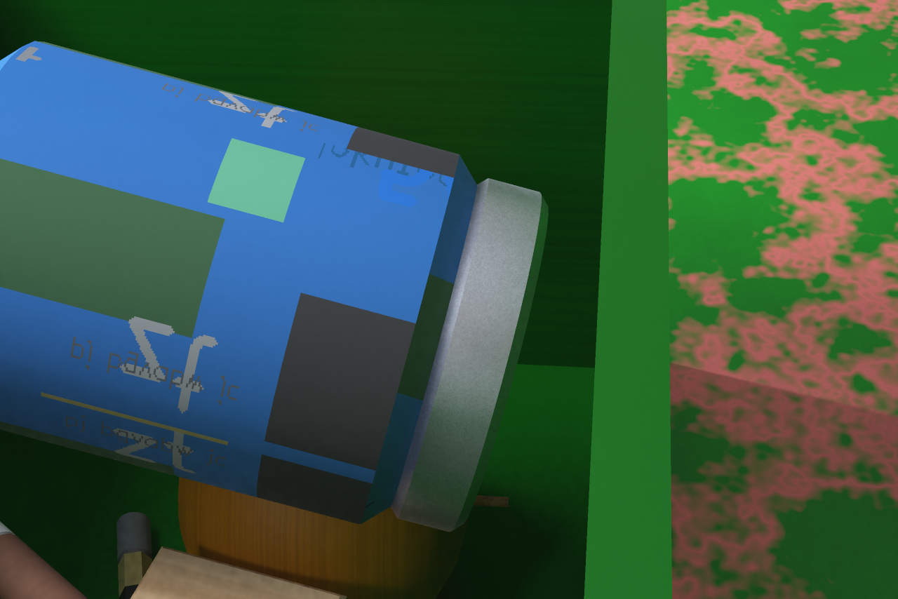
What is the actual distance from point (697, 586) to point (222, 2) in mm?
199

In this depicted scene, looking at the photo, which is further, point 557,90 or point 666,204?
point 557,90

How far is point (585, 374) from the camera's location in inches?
17.84

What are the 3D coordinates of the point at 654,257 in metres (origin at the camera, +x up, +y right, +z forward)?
(0.007, 0.032, 0.230)

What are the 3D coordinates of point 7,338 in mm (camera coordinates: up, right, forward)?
(-7, -80, 268)

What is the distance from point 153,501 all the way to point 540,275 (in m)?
0.129

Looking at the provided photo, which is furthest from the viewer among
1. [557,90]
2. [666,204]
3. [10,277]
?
[557,90]

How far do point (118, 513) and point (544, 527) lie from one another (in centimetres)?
12.0

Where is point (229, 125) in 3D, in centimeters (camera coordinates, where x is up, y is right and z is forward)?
(3.3, -4.2, 28.0)

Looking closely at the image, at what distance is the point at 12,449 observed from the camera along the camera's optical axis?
436mm

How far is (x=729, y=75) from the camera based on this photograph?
0.586 metres

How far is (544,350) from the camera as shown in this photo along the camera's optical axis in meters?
0.453

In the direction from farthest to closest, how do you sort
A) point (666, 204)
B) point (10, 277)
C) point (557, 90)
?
point (557, 90) > point (10, 277) > point (666, 204)

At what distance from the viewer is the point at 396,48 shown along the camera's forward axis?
38.9cm

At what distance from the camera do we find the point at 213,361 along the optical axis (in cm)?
26.6

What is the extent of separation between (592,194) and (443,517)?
150 mm

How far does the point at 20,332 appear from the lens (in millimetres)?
267

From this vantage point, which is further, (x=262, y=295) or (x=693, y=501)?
(x=693, y=501)

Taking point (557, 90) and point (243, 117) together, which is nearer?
point (243, 117)

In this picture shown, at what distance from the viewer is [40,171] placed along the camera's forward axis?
0.872 ft

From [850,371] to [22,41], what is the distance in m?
0.263

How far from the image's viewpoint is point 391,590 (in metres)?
0.340

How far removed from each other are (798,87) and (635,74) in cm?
32.6
